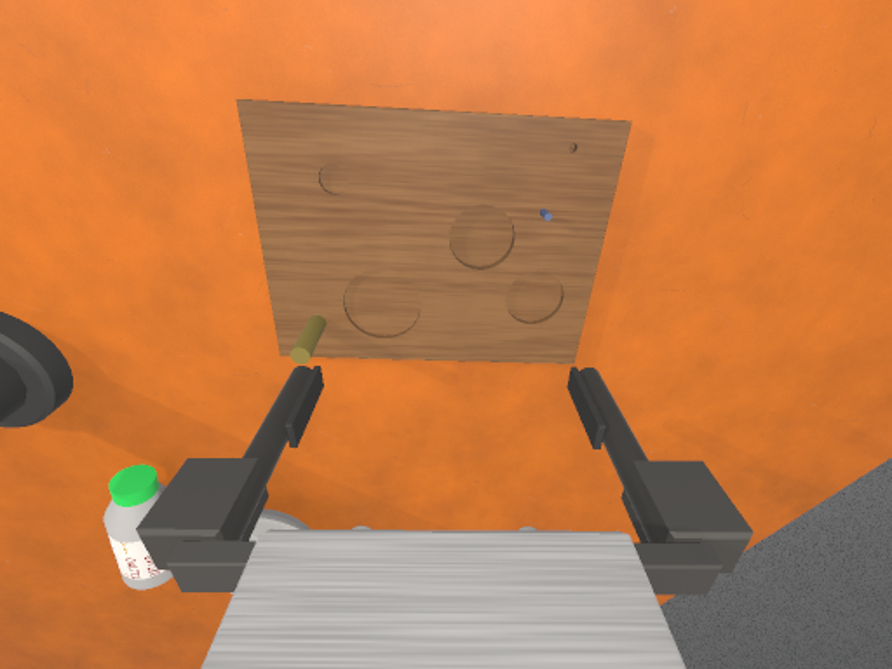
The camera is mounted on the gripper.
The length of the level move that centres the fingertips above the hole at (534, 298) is 0.064 m.
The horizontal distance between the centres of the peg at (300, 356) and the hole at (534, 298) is 0.144 m.
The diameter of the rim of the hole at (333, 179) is 0.016 m.
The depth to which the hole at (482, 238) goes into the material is 0.006 m.
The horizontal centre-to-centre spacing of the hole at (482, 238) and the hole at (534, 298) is 0.054 m.
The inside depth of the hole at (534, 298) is 0.004 m.
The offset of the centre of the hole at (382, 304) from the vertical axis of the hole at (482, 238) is 0.076 m.
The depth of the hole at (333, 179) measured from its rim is 0.004 m.
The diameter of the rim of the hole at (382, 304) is 0.050 m.
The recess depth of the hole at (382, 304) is 0.003 m.
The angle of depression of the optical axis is 61 deg.
